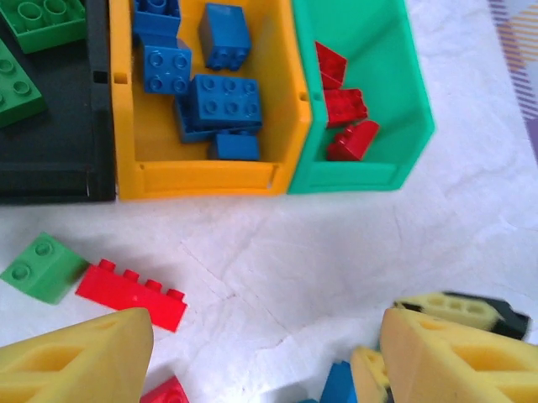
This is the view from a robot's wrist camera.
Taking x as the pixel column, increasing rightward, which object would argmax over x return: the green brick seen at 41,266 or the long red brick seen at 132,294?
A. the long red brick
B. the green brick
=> A
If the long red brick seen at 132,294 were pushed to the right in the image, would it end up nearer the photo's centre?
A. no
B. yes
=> B
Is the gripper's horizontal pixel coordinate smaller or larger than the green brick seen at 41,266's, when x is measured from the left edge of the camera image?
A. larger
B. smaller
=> A
